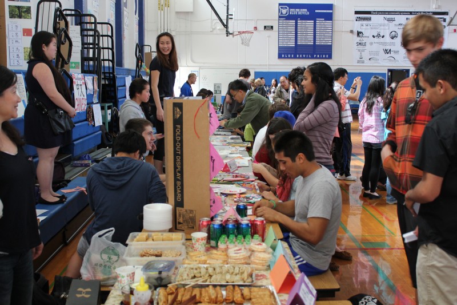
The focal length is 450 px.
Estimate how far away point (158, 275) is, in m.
1.735
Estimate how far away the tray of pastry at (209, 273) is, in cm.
179.6
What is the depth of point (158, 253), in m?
2.014
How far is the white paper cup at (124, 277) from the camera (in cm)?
173.2
